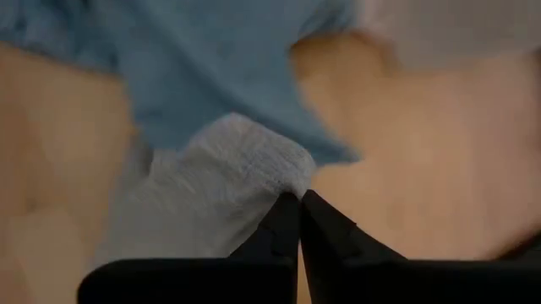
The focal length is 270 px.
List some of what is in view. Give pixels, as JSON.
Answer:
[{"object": "grey cloth", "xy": [211, 198]}]

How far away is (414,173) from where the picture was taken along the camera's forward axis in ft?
1.06

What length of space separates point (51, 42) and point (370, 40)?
292 mm

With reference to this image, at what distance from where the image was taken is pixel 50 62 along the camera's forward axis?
0.21 meters

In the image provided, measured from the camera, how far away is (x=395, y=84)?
0.31 metres

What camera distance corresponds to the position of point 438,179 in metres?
0.34

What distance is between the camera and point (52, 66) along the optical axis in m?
0.22

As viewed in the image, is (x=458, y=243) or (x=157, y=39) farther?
(x=458, y=243)

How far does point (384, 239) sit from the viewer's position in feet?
1.04

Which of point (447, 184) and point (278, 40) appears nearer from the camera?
point (278, 40)

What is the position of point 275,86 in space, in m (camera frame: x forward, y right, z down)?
(0.252, 0.003, -0.061)

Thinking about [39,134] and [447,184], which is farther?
[447,184]

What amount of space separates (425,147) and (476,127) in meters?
0.09

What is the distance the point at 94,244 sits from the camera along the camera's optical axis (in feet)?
0.75

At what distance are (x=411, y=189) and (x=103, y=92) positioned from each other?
335 mm

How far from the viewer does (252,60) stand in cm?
23.8

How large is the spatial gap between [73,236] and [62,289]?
0.04 metres

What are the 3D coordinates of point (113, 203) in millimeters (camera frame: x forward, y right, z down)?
(230, -134, 43)
